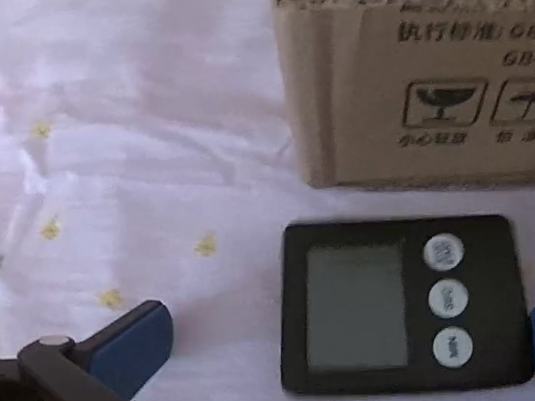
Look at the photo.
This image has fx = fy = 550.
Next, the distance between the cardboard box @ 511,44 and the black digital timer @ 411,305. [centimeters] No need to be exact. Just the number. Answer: 7
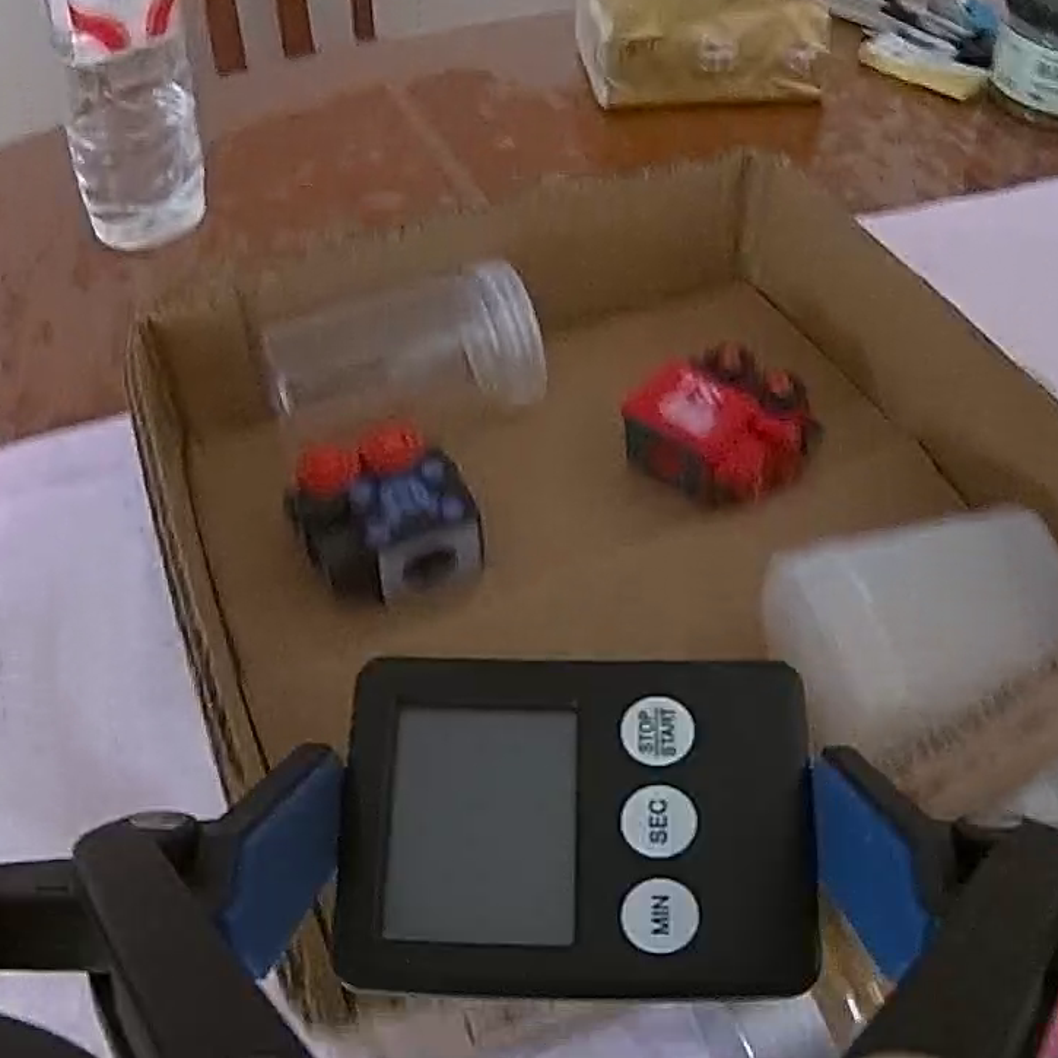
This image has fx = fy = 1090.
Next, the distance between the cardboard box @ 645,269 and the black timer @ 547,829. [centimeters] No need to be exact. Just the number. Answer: 32
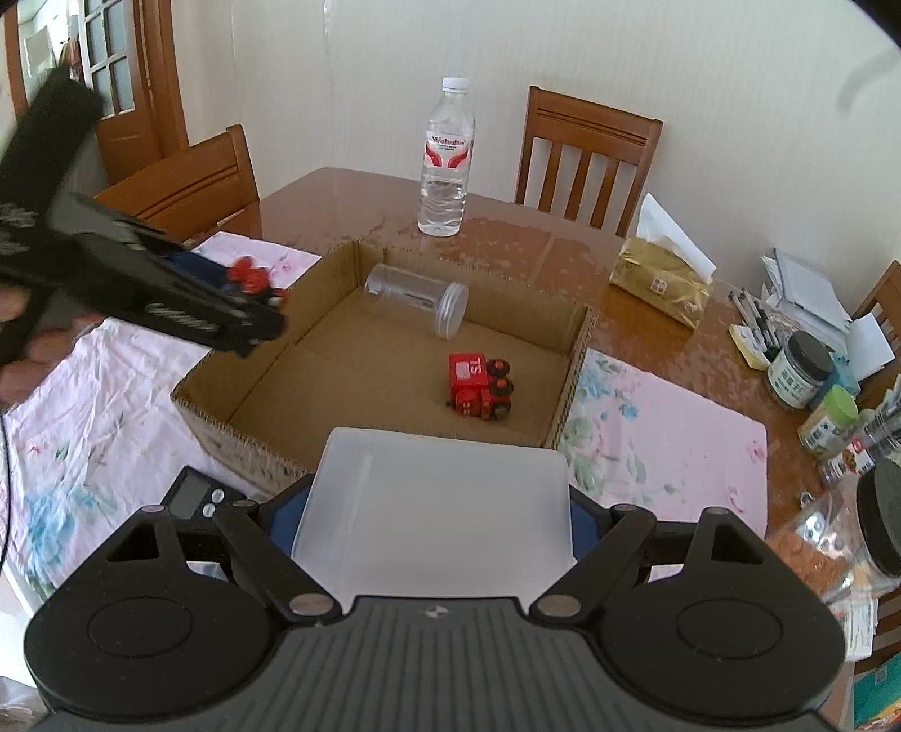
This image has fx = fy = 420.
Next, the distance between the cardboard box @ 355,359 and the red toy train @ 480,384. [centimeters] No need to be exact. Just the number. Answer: 12
